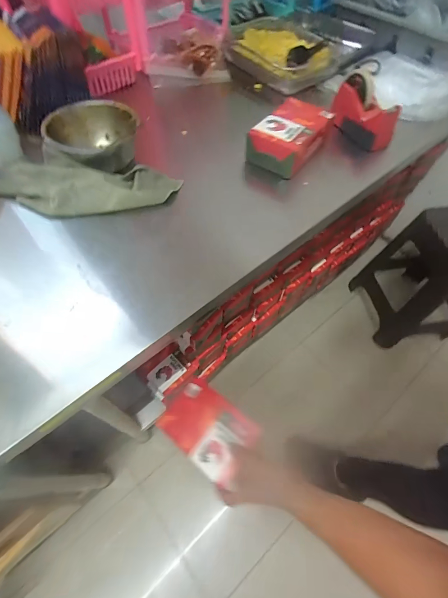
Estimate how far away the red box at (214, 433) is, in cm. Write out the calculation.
Opposite edges: (162, 414), (234, 474)
Actual size ≈ 18.7 cm
Size in the image = √((234 - 162)² + (474 - 414)²) = 94 px
Focal length ≈ 290 px
Depth = focal length × actual size / size in the image = 290 × 18.7 / 94 = 57.7 cm
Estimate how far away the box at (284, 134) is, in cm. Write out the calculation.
Opposite edges: (304, 101), (268, 171)
Actual size ≈ 16.6 cm
Size in the image = √((304 - 268)² + (171 - 101)²) = 79 px
Depth = focal length × actual size / size in the image = 290 × 16.6 / 79 = 60.9 cm
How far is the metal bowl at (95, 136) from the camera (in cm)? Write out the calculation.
Opposite edges: (40, 134), (136, 134)
Actual size ≈ 18.6 cm
Size in the image = 136 - 40 = 96 px
Depth = focal length × actual size / size in the image = 290 × 18.6 / 96 = 56.2 cm
